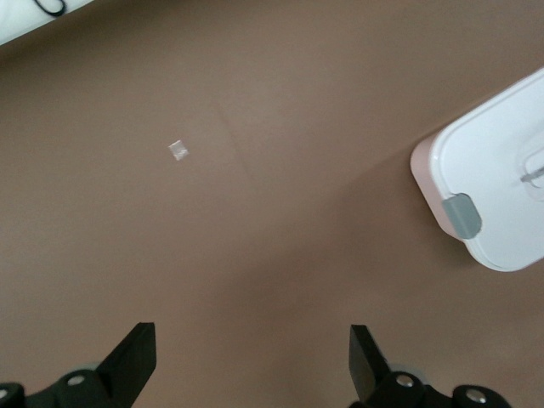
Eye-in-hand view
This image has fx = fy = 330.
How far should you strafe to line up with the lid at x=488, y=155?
Best guess: 303 millimeters to the right.
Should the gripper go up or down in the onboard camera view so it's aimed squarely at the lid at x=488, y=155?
Move up in the image.
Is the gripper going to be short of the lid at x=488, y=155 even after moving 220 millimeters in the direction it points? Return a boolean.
True
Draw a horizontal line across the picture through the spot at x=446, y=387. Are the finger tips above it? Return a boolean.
True.
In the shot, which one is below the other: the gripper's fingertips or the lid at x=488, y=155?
The gripper's fingertips appear below the lid at x=488, y=155 in the shot.
